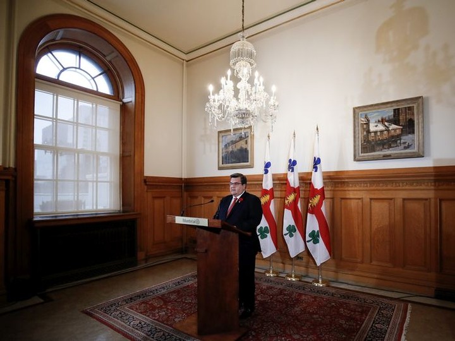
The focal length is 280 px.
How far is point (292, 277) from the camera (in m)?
4.090
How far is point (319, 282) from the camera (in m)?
3.852
